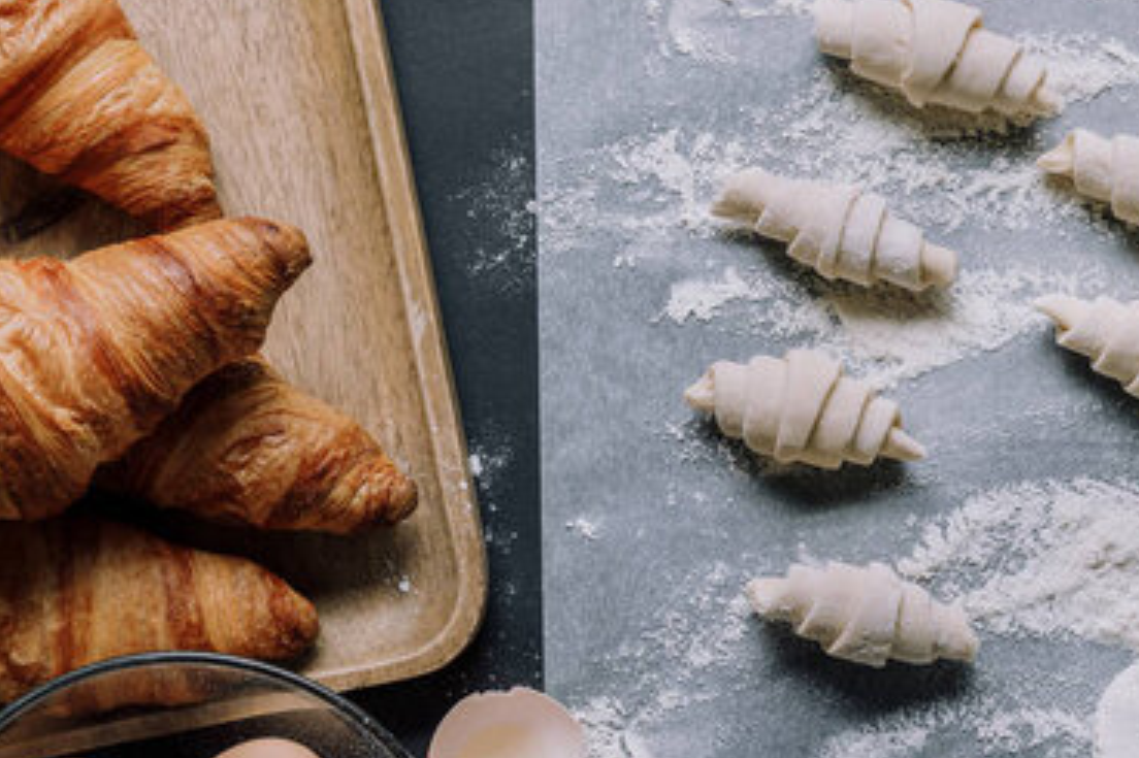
Where along the depth axis is the baked croissant @ column 264, row 459, counting from the camera? Answer in centimetres.
around 68.4 centimetres

What depth would a depth sensor at the camera report for the spot at column 1038, row 731? Answer in centimetres.
around 72.8 centimetres

Give me the depth of the spot at column 651, row 369. Answer in centimetres.
around 73.0 centimetres

